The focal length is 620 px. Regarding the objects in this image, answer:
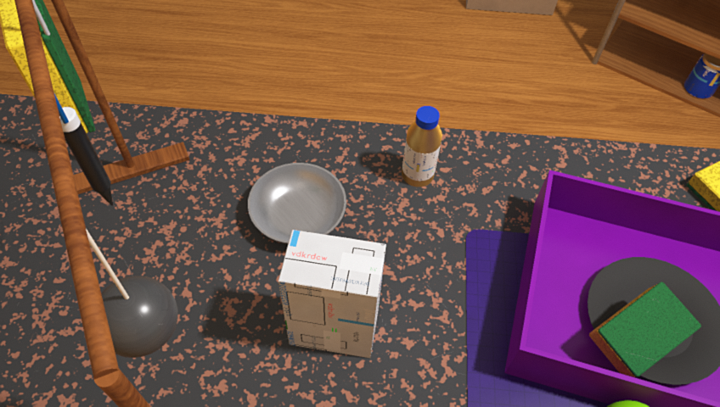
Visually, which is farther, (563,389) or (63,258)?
(63,258)

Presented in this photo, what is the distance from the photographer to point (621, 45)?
2.03 m

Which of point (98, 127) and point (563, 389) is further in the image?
point (98, 127)

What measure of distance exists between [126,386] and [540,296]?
61.1 cm

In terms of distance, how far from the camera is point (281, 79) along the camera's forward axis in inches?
75.38

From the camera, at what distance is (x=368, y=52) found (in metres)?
1.99

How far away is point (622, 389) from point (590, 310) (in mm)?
113

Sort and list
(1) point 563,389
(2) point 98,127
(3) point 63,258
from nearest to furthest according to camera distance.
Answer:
(1) point 563,389 → (3) point 63,258 → (2) point 98,127

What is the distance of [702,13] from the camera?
6.049 feet

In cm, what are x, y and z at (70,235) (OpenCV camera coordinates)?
(-14.4, 1.6, 31.1)

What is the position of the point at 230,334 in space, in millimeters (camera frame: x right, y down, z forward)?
(-158, 160, 758)

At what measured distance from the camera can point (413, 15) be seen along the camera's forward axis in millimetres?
2103

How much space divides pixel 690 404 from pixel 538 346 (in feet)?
0.56

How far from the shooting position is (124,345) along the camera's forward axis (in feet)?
1.36

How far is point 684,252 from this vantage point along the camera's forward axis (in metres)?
0.84

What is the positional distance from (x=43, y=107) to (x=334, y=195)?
0.52m

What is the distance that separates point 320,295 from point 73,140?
0.939ft

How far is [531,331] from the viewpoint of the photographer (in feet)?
2.51

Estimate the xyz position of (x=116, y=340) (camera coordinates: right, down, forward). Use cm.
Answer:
(-16.1, 9.1, 41.1)

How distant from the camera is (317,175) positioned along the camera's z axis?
872 millimetres

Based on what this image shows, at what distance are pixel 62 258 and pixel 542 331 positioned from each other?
2.041 feet

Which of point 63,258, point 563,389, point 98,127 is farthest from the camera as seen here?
point 98,127

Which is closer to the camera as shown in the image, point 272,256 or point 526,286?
point 526,286
